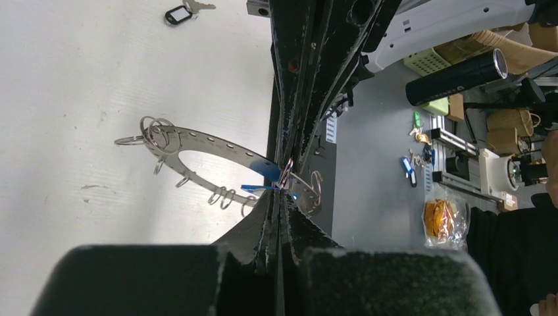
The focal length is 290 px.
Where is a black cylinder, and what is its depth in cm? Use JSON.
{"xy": [481, 69], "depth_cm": 62.9}
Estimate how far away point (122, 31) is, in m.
0.374
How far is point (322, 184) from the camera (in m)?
0.539
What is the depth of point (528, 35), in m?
0.715
